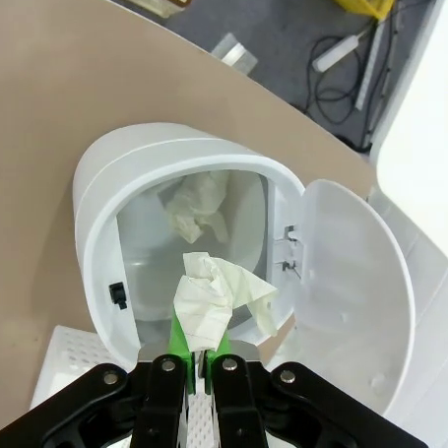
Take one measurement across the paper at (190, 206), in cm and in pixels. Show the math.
Real span ≈ 4.6 cm
Endpoints: (165, 206), (220, 206)
Span in the image = 220 − 165 = 55 px
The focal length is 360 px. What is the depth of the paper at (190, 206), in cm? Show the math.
Distance = focal length × real span ÷ span in the image = 360 × 4.6 ÷ 55 = 30.1 cm
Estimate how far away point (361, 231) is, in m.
0.132
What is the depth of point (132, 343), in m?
0.192
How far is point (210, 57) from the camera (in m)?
0.278
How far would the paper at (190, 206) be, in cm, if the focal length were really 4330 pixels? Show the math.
Distance = focal length × real span ÷ span in the image = 4330 × 4.6 ÷ 55 = 362.1 cm
